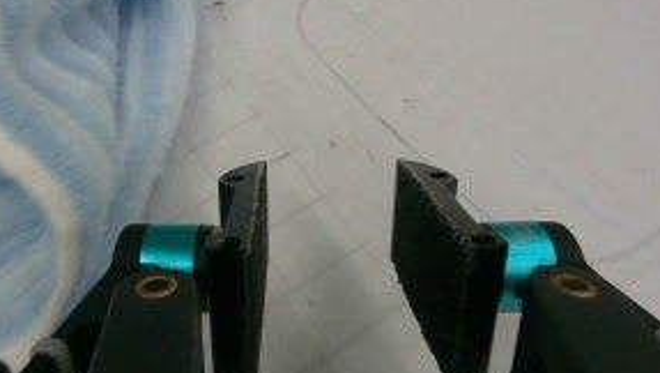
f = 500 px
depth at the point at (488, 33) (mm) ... 180
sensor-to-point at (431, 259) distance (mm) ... 86
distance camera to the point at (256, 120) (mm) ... 161
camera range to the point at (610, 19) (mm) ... 182
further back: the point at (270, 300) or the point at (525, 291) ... point at (270, 300)
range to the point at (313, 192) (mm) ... 147
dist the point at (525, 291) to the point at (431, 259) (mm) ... 17
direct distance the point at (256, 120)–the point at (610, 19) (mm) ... 127
